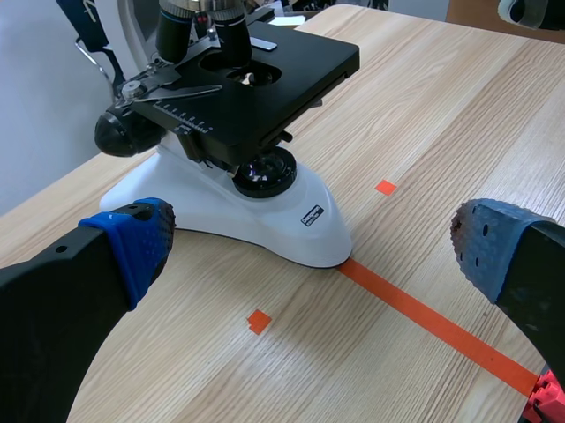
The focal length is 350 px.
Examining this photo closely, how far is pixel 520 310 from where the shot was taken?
0.088 meters

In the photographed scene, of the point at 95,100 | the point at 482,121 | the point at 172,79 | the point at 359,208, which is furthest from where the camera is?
the point at 95,100

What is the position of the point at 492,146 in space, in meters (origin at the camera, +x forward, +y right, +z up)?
(0.434, 0.260, 0.090)

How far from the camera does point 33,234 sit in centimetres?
44.7

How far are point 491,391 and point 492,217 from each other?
247 millimetres

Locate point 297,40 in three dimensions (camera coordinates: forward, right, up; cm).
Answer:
(27.9, 0.9, 14.3)

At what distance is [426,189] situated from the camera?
0.406 metres

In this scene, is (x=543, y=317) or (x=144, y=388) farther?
(x=144, y=388)

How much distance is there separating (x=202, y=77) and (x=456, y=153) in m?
0.329

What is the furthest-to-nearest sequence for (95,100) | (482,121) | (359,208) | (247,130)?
(95,100), (482,121), (359,208), (247,130)

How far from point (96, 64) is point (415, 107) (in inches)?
41.52

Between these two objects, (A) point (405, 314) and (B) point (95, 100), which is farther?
(B) point (95, 100)

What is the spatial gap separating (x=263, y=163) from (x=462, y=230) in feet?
0.806

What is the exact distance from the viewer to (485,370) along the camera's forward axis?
27.9 cm

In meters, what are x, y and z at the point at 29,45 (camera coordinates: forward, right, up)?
(1.107, -0.824, 0.557)

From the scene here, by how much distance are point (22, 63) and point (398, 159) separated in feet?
4.135

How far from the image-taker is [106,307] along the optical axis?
0.281 feet

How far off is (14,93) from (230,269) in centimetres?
118.7

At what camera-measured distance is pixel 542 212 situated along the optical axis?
1.195ft

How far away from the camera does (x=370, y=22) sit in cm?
69.4

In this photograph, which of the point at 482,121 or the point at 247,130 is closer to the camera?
the point at 247,130

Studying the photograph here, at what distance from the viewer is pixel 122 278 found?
0.303 ft

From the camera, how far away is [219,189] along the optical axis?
0.345 meters
